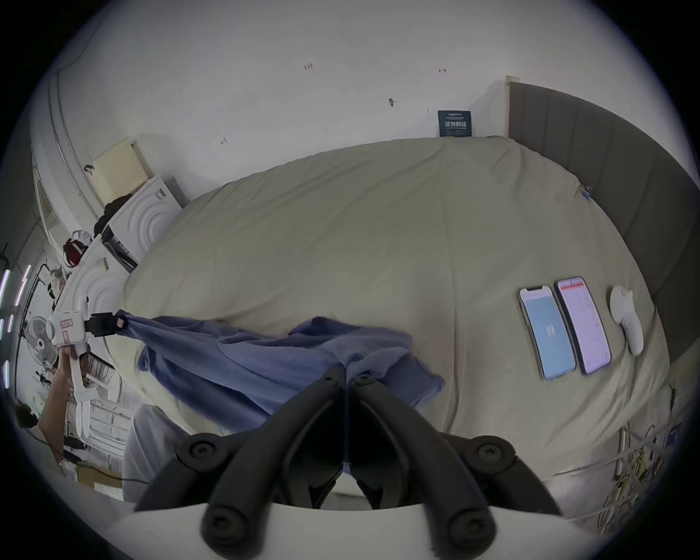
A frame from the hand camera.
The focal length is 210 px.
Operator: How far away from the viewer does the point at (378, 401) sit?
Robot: That's 2.9 inches.
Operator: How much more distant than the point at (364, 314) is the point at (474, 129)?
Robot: 17.9 inches.
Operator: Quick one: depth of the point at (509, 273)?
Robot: Looks like 10.8 inches.
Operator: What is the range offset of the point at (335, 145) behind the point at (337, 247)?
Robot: 22.0 inches, approximately.
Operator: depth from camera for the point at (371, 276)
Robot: Maybe 13.3 inches.
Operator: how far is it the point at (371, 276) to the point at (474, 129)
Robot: Roughly 42.2 inches in a straight line.
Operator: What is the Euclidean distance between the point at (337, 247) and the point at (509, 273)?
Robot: It comes to 12.5 inches.
